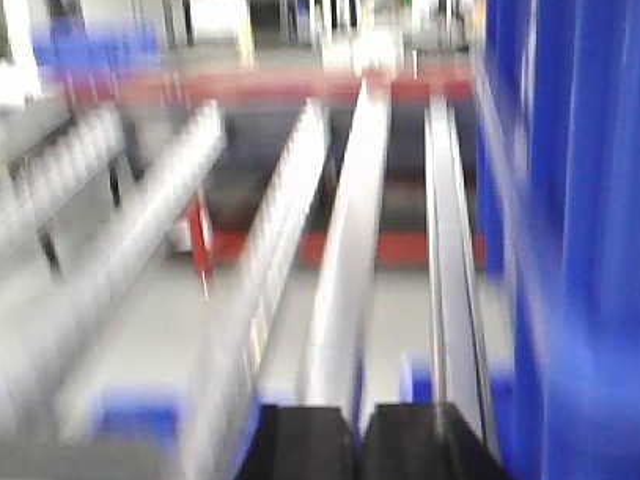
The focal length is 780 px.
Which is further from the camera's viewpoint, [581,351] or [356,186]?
[356,186]

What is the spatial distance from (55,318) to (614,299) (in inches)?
17.61

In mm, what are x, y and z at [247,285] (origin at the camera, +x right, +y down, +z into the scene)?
(-64, 40, 689)

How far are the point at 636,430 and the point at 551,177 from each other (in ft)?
0.446

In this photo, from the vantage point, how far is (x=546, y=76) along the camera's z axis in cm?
31.7

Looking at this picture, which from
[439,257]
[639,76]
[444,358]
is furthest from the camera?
[439,257]

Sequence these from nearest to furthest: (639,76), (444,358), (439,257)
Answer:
(639,76) → (444,358) → (439,257)

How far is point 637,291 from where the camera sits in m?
0.220

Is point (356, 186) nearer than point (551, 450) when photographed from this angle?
No

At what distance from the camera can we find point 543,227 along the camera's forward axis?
11.99 inches

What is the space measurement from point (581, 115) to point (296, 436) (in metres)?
0.164

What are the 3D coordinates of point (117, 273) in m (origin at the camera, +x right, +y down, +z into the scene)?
(-0.196, 0.032, 0.764)

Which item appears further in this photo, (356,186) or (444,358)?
(356,186)

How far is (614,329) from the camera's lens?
0.226 metres

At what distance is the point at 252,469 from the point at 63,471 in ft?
1.229

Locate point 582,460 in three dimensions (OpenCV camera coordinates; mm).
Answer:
(78, 65, 229)

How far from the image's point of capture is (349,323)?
55.6 centimetres

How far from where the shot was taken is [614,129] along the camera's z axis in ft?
0.693

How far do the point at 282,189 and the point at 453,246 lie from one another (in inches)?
10.51

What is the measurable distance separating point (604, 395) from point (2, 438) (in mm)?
388

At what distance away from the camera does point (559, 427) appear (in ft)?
0.750

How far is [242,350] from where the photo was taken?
0.567 meters

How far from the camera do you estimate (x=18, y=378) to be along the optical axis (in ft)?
1.644
